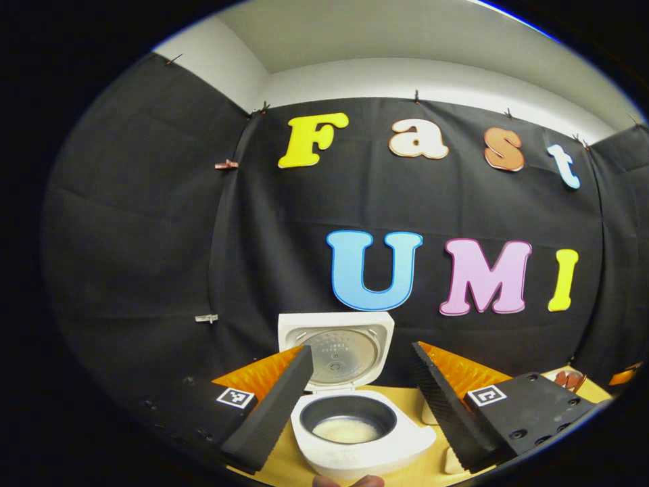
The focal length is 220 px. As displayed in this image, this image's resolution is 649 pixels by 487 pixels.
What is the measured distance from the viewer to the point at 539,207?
1.653 ft

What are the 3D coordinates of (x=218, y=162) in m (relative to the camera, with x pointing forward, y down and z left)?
(0.830, -0.406, 0.491)

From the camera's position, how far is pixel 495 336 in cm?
51.5

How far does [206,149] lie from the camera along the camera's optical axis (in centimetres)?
75.4

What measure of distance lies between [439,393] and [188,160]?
97.9cm

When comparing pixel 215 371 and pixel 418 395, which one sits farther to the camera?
pixel 215 371

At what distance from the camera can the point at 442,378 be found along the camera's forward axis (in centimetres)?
7.8

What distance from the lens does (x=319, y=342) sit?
381 millimetres

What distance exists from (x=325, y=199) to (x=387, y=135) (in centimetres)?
38.6

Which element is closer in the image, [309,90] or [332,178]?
[332,178]

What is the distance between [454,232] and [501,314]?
38.5 centimetres

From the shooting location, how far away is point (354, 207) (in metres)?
0.741

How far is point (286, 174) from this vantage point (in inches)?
33.09

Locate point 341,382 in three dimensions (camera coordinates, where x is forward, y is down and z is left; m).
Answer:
(0.408, 0.368, -0.025)

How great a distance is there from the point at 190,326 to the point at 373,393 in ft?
2.352

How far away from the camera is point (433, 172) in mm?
670

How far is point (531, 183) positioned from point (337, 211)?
2.620 feet

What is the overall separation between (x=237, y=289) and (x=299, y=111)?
962 millimetres

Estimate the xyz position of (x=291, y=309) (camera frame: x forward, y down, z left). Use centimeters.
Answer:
(75.8, 27.3, 12.6)

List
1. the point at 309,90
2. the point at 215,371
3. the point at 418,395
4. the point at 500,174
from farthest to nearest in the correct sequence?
1. the point at 309,90
2. the point at 215,371
3. the point at 500,174
4. the point at 418,395

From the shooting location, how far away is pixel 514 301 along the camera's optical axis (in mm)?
517

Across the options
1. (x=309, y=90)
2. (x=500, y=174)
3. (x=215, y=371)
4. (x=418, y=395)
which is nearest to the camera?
(x=418, y=395)

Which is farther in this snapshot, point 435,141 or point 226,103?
point 226,103
